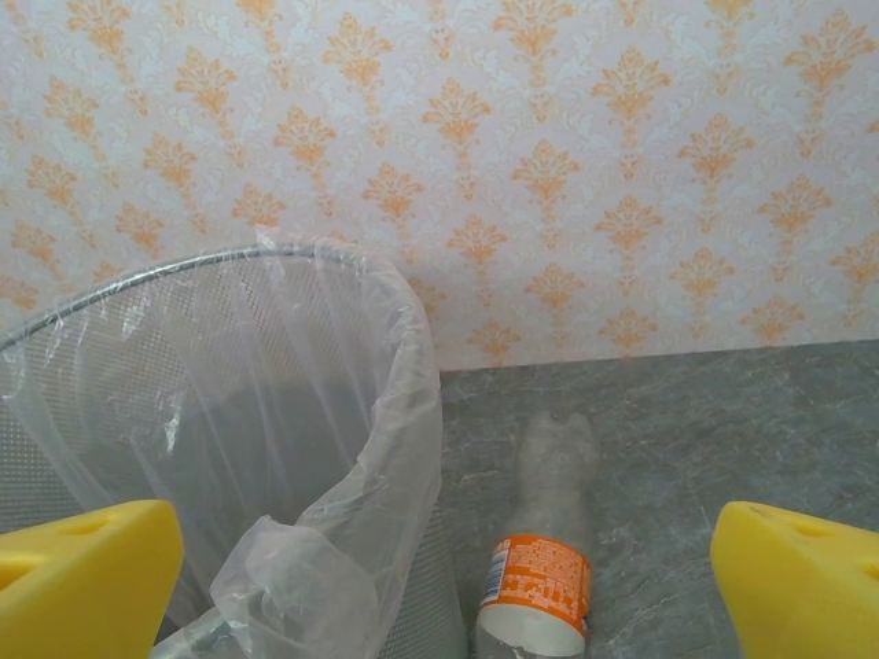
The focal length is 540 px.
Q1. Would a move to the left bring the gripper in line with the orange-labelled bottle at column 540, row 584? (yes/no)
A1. No

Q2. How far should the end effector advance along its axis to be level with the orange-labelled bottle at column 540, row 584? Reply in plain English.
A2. For the fingertips to be even with the orange-labelled bottle at column 540, row 584, the arm must advance 16.5 cm.

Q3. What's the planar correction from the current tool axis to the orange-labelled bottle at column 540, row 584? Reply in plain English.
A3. In the gripper's frame, pointing the fingers straight at the orange-labelled bottle at column 540, row 584 calls for a shift of 6.0 cm to the right and 22.5 cm down.

